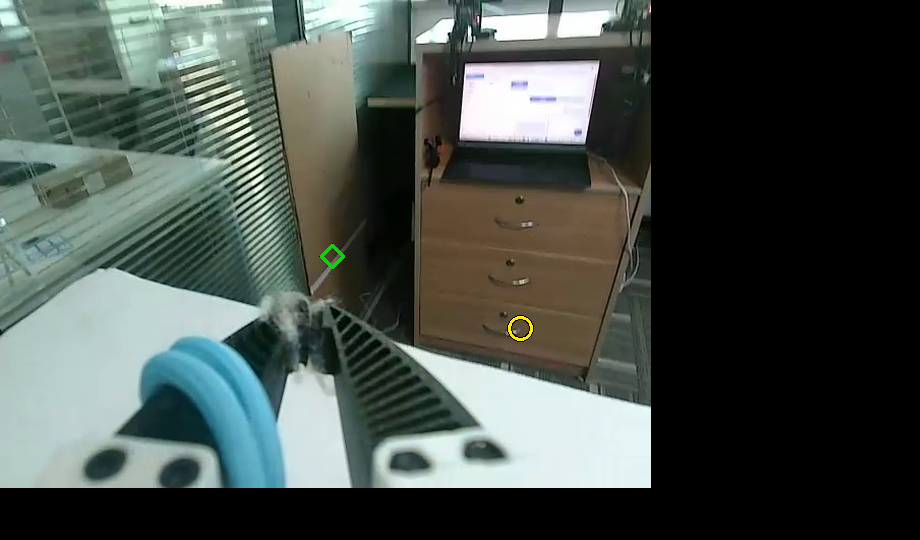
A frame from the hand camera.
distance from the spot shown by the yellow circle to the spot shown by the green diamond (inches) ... 24.0
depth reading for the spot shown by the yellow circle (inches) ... 53.4
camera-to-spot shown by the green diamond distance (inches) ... 58.7
